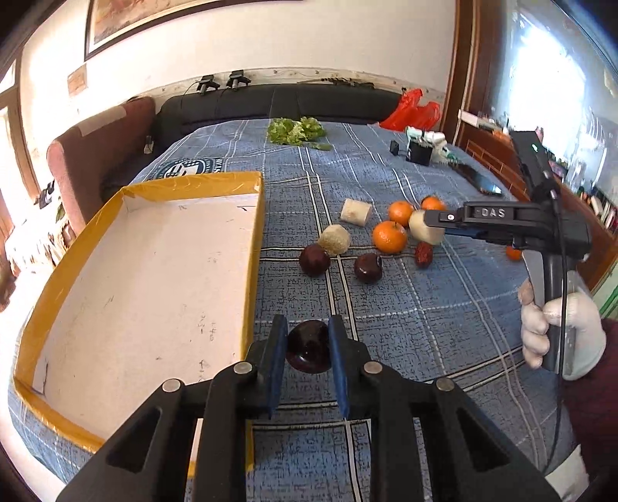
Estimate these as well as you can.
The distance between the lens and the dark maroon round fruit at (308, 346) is 11.4 centimeters.
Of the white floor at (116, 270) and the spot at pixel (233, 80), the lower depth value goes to the white floor at (116, 270).
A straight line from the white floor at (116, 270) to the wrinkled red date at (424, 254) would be 33.8 centimeters long.
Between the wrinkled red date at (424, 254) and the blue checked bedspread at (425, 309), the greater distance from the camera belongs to the wrinkled red date.
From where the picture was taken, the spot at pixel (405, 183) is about 35.6 centimeters away.
